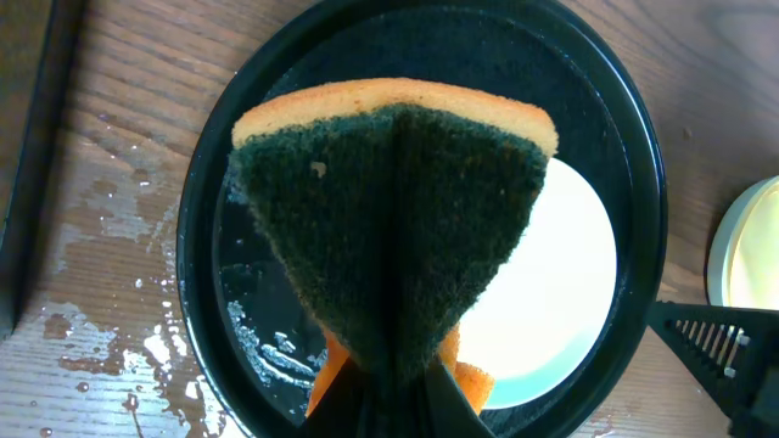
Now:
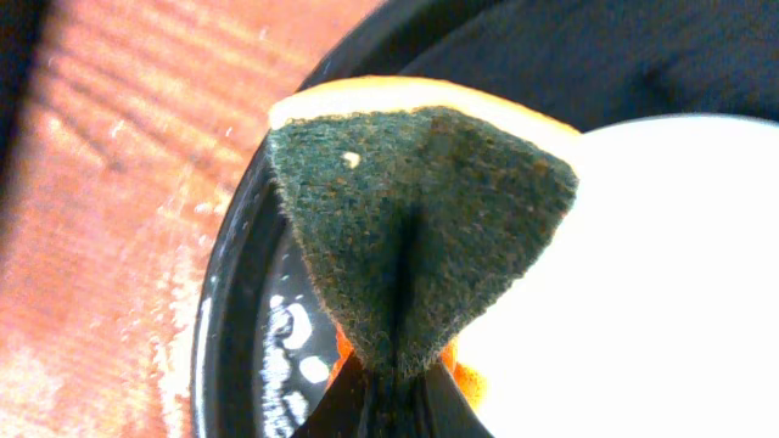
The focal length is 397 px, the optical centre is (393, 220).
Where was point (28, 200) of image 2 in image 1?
[70, 203]
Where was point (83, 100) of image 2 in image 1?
[110, 126]
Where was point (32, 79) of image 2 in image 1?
[67, 116]
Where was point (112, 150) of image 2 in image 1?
[138, 159]
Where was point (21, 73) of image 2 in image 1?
[59, 111]
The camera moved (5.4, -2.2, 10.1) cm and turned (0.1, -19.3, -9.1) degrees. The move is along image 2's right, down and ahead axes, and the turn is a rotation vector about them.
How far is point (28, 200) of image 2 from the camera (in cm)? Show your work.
Match in image 1: (70, 203)
Lens distortion: small
With the camera's turn undone = (70, 203) rotated by (-0.1, 19.3, 9.1) degrees = (255, 174)
Shift in x = 255 - 28 = 227 px
Pixels from centre = 255 - 393 = -138 px
Depth = (focal length · move right - pixels from centre · move ahead) / shift = (397 · 5.4 - (-138) · 10.1) / 227 = (2143.8 - (-1393.8)) / 227 = 3537.6 / 227 = 15.6 cm
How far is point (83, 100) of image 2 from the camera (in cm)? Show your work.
Match in image 1: (110, 126)
Lens distortion: small
With the camera's turn undone = (110, 126) rotated by (-0.1, 19.3, 9.1) degrees = (292, 113)
Shift in x = 292 - 83 = 209 px
Pixels from centre = 292 - 393 = -101 px
Depth = (focal length · move right - pixels from centre · move ahead) / shift = (397 · 5.4 - (-101) · 10.1) / 209 = (2143.8 - (-1020.1)) / 209 = 3163.9 / 209 = 15.1 cm
